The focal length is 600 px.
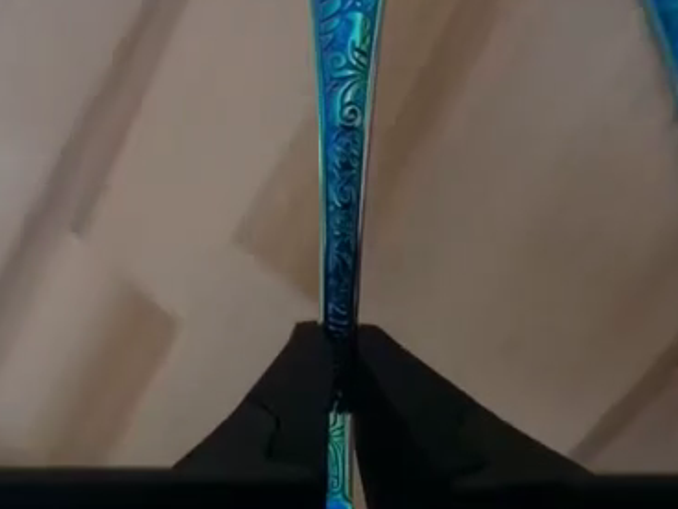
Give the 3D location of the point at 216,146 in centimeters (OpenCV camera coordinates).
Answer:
(-3.2, -2.8, 15.1)

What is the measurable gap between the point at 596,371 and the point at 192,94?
116 millimetres

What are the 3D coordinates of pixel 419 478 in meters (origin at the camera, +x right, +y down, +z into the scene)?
(0.009, 0.025, 0.067)

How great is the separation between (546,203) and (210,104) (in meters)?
0.084

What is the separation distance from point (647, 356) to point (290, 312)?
8.0 centimetres

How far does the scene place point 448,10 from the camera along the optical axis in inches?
5.21

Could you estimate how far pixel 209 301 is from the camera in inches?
6.14

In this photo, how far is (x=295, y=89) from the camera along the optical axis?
0.144m

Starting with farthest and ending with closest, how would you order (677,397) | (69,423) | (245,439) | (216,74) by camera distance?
(69,423), (216,74), (677,397), (245,439)

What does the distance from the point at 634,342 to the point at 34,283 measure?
0.522 feet

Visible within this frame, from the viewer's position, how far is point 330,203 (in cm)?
9.8

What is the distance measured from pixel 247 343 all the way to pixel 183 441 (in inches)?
1.40

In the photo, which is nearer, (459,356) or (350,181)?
(350,181)

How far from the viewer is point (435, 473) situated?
0.062 m

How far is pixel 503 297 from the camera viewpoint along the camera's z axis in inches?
5.32

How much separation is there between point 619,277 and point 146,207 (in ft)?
0.380

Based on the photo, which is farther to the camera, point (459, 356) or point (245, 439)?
point (459, 356)

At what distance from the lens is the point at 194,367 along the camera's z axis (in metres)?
0.159

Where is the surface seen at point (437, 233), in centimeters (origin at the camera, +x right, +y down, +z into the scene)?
(2.2, -0.5, 13.8)

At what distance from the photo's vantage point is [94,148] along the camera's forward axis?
16.1cm

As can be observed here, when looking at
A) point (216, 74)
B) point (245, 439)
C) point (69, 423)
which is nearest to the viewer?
point (245, 439)

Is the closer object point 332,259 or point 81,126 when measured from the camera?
point 332,259

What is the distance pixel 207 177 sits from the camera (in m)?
0.153
